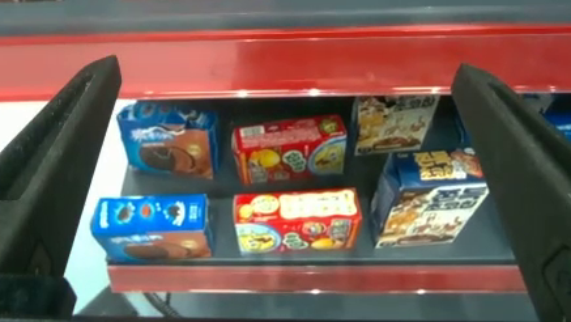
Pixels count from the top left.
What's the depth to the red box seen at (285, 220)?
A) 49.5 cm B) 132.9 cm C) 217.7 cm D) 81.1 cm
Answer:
A
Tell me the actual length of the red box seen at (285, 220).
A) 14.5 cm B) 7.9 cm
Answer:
A
